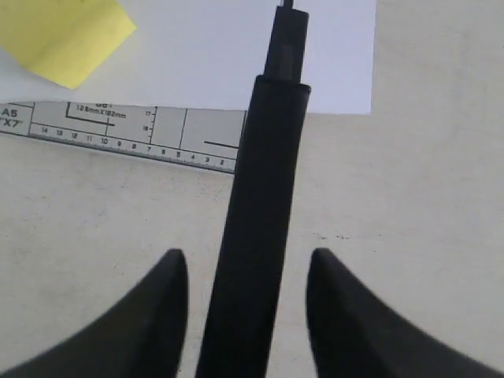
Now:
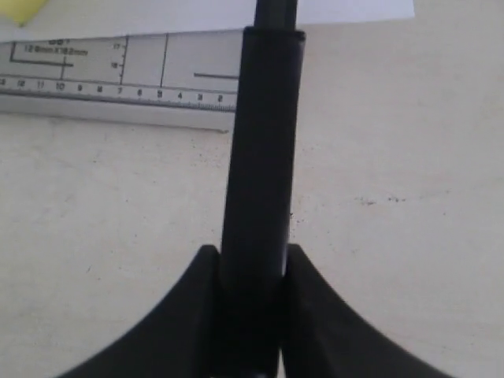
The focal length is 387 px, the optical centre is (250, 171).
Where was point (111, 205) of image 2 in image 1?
[133, 220]
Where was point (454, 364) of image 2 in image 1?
hidden
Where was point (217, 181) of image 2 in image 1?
[214, 210]
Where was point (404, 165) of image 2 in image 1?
[354, 211]
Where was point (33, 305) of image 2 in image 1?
[72, 288]
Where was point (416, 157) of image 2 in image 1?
[363, 206]
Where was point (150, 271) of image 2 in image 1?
hidden
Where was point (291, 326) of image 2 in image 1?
on the gripper
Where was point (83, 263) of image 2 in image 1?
[111, 261]
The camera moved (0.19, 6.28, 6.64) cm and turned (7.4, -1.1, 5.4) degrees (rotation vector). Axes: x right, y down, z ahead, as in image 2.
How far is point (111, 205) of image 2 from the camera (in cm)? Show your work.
Match in image 1: (133, 220)
Lens distortion: small
Without the rotation = (133, 220) rotated by (-7.4, 1.1, -5.4) degrees = (146, 282)
Parallax in y = 282 - 205 = 77 px
Pixels from centre = 282 - 171 = 111 px
Depth = (focal length · move down - pixels from centre · move ahead) / parallax = (387 · 6.28 - 111 · 6.64) / 77 = (2430.36 - 737.04) / 77 = 1693.32 / 77 = 22.0 cm
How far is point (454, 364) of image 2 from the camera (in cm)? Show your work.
Match in image 1: hidden, so can't triangulate
Depth ≈ 20.3 cm
